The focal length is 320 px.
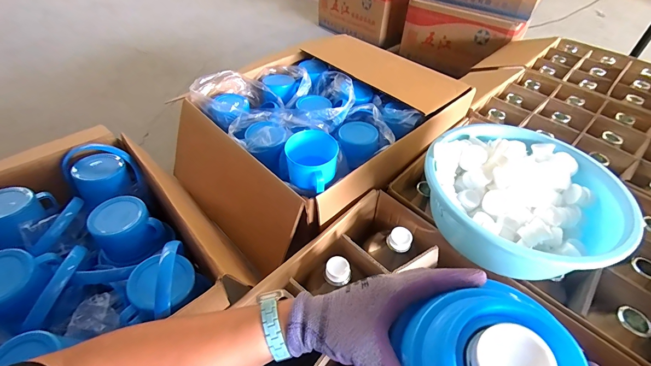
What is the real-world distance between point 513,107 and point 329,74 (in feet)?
2.102

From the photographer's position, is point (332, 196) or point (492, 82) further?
point (492, 82)

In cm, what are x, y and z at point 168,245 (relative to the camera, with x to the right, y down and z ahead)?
(-26.8, 10.7, 55.4)

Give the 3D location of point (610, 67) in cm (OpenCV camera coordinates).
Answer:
(115.9, -47.1, 131.6)

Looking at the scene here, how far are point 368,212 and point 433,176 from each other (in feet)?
0.739

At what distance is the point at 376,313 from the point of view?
0.927 ft

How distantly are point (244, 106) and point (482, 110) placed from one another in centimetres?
80.3

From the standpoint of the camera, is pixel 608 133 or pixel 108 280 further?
pixel 608 133

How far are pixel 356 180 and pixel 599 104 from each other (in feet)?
3.213

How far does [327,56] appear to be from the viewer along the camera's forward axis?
114.4 cm

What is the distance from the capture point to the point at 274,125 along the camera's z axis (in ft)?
2.681

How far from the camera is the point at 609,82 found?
1.217 metres

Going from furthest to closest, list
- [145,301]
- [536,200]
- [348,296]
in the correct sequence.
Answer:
1. [536,200]
2. [145,301]
3. [348,296]

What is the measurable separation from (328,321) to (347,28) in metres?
2.328

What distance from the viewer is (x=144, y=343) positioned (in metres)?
0.289

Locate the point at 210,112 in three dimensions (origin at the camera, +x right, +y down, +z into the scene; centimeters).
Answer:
(-31.6, -19.4, 89.1)

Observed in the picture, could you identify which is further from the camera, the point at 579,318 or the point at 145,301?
the point at 579,318

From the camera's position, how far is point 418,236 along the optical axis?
0.738 meters

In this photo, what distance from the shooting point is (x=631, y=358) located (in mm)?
545

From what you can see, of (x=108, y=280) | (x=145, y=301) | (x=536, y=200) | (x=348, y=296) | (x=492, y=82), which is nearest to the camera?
(x=348, y=296)

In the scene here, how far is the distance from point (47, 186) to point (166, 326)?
2.204 feet

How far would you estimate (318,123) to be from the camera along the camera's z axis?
848 millimetres

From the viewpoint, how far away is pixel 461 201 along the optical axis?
0.644 meters
